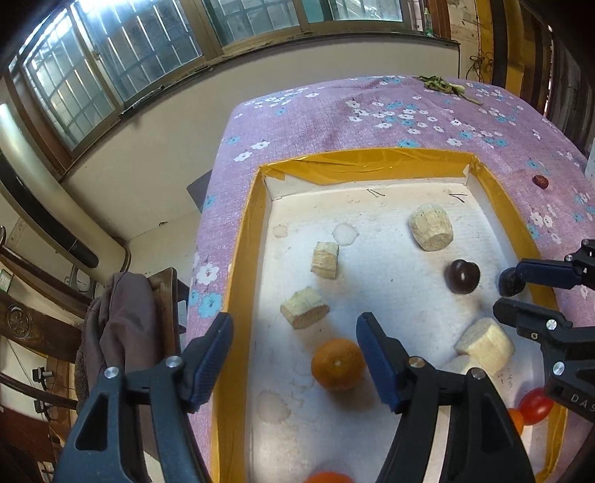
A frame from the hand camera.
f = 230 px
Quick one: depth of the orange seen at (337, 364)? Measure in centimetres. 11.1 cm
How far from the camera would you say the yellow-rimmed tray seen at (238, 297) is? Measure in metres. 0.142 m
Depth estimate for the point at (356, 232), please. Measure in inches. 7.4 in
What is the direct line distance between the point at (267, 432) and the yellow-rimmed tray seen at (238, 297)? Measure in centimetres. 9.4 cm
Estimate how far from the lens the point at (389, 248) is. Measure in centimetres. 17.3 cm
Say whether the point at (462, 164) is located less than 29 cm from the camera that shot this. Yes
